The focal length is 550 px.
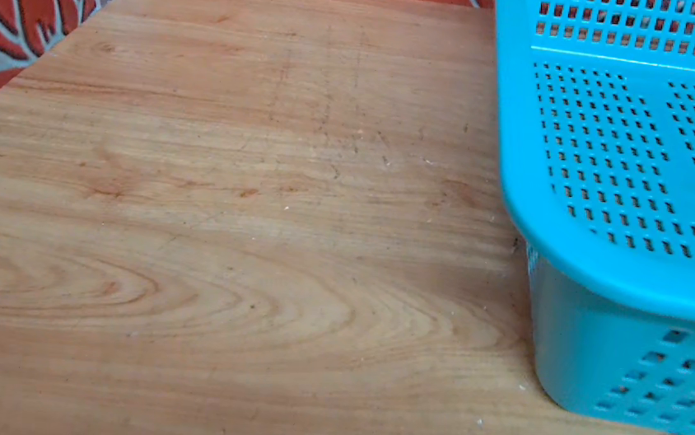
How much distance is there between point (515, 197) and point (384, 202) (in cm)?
15.4

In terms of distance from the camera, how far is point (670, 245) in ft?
0.889

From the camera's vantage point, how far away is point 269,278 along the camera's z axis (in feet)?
0.828

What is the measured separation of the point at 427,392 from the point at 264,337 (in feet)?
0.221

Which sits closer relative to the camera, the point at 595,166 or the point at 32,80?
the point at 595,166

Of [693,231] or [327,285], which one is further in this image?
[693,231]

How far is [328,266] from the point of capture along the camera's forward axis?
25.8 cm

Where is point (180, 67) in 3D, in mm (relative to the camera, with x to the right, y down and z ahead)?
(-114, -99, 379)

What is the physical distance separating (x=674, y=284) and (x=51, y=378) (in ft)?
0.684

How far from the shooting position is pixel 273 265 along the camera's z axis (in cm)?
25.7

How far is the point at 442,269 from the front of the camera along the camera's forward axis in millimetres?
258

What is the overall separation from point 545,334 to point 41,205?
239 millimetres

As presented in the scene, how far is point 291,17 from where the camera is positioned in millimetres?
438

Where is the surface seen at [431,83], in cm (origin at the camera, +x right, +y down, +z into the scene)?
(6.0, -8.8, 37.4)

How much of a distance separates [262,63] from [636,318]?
0.303 meters

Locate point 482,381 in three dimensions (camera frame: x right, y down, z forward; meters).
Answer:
(0.053, 0.058, 0.220)

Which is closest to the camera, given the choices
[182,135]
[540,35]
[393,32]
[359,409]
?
[359,409]

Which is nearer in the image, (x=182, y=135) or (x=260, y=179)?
(x=260, y=179)

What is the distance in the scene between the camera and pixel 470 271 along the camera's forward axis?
259 mm

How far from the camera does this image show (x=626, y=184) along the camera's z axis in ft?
0.990

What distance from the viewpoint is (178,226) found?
272 millimetres

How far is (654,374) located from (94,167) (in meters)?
0.272

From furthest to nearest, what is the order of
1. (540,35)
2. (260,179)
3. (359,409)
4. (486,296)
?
(540,35) > (260,179) > (486,296) > (359,409)
